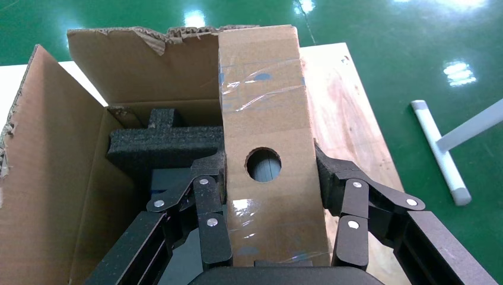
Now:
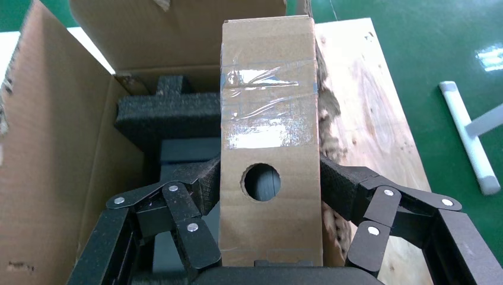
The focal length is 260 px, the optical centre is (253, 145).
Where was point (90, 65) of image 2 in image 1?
[84, 101]
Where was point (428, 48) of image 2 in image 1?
[399, 70]
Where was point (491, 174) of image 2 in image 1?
[462, 186]
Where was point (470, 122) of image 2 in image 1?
[441, 138]
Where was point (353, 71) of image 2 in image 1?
[332, 92]
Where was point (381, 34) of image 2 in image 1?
[355, 57]
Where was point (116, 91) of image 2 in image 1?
[109, 123]
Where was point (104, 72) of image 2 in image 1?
[97, 107]
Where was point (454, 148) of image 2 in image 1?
[428, 163]
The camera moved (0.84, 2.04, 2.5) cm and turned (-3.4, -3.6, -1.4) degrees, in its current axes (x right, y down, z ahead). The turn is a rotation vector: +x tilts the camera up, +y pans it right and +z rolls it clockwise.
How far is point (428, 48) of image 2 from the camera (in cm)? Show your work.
Match in image 1: (399, 70)
Lens distortion: small
Without the rotation = (399, 70) rotated by (3.4, 3.6, 1.4) degrees = (427, 54)
Shift in y = 54 - 48 = 6 px, too small to triangulate
Depth ≈ 138.7 cm
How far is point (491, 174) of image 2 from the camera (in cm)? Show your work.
Match in image 1: (462, 186)
Lens distortion: small
Without the rotation = (462, 186) rotated by (3.4, 3.6, 1.4) degrees = (487, 178)
Shift in x = 487 - 491 = -4 px, too small to triangulate
Depth ≈ 116.1 cm
